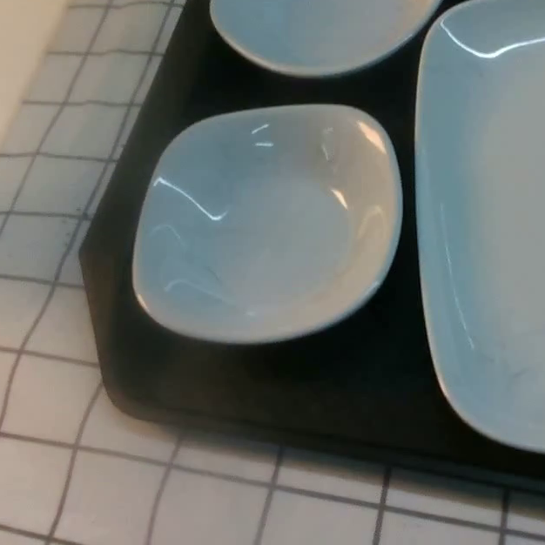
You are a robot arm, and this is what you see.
**Question:** What's the z-distance of the dish at (273, 202) from the camera? No need to be exact. Tell me briefly.
**Answer:** Roughly 414 mm from the viewpoint.

**Question:** Could a parallel gripper set to 84 mm close around the dish at (273, 202)? Write 1 for yes and 0 for no.
**Answer:** 0

